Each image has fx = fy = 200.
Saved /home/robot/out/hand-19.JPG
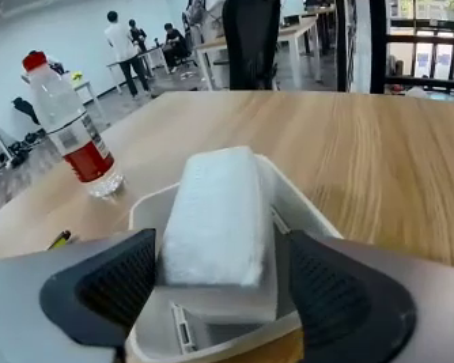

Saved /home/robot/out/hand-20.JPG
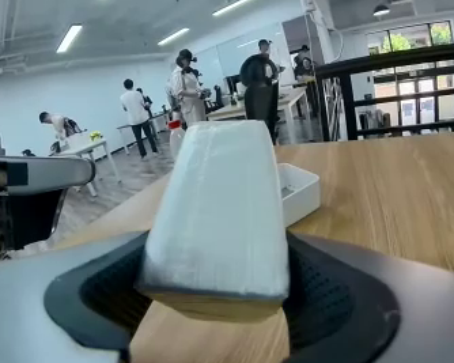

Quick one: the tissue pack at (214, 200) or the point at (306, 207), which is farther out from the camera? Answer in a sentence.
I'd go with the point at (306, 207).
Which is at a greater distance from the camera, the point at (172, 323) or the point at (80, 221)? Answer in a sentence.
My answer is the point at (80, 221).
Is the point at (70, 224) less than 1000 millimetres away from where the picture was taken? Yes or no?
no
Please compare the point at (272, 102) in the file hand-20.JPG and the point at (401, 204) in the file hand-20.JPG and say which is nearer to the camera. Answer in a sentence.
The point at (401, 204) in the file hand-20.JPG is closer.
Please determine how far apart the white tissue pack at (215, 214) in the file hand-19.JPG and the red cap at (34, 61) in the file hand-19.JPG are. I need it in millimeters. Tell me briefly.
About 280 millimetres, straight-line.
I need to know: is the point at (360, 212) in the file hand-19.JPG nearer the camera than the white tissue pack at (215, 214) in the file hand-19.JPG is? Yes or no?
no
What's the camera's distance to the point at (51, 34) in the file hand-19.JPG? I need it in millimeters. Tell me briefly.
Looks like 2875 millimetres.
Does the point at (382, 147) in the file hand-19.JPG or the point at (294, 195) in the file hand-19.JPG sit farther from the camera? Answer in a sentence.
The point at (382, 147) in the file hand-19.JPG is the farther one.
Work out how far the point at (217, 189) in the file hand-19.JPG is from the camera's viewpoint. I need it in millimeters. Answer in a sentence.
That's 113 millimetres.
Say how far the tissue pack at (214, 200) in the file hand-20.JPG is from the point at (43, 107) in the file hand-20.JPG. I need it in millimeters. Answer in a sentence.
It's about 5713 millimetres.
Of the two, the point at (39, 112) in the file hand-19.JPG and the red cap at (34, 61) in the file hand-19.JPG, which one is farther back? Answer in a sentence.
That's the point at (39, 112) in the file hand-19.JPG.
